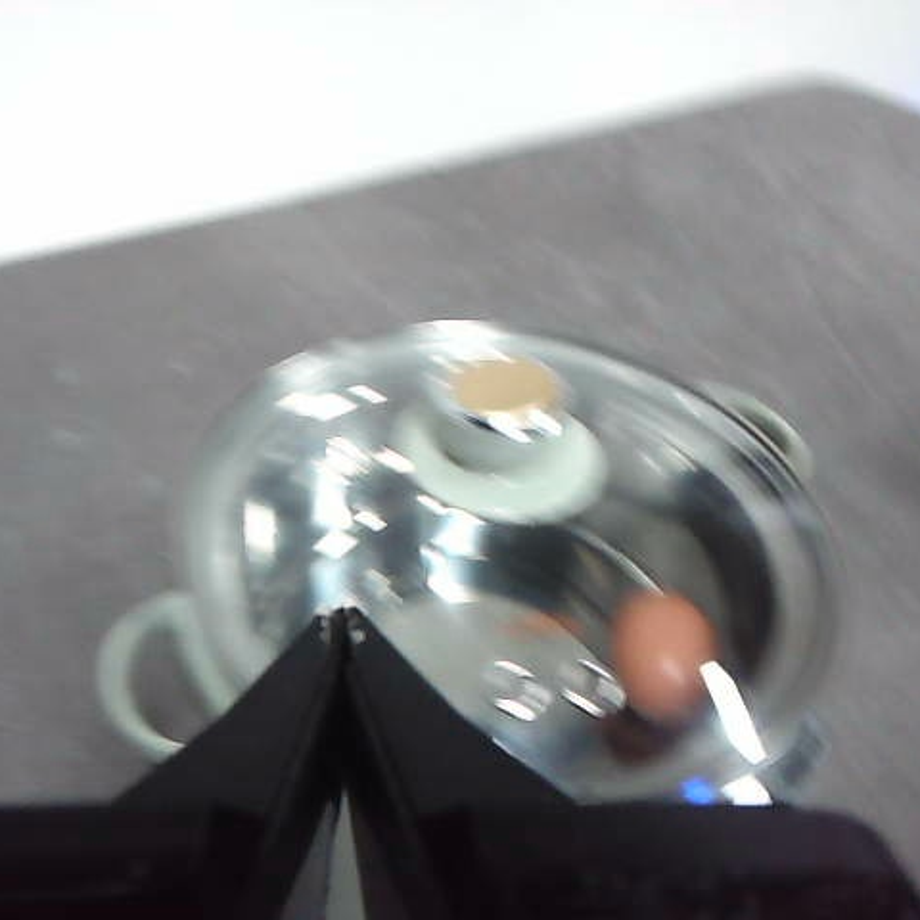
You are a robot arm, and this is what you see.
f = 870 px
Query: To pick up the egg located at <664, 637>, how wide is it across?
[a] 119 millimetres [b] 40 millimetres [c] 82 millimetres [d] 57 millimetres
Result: b
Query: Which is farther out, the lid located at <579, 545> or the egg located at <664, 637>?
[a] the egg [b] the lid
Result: b
